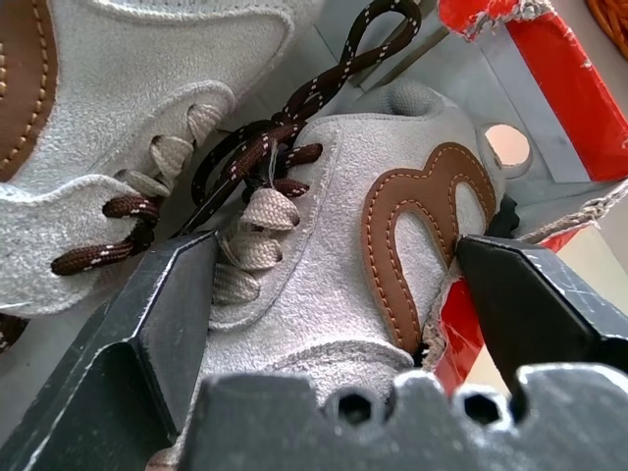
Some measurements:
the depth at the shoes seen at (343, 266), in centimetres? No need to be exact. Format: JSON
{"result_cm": 10}

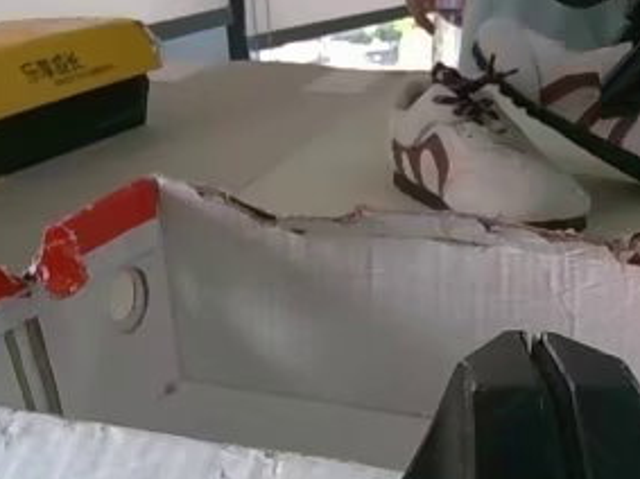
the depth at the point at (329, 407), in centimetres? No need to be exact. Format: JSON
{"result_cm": 31}

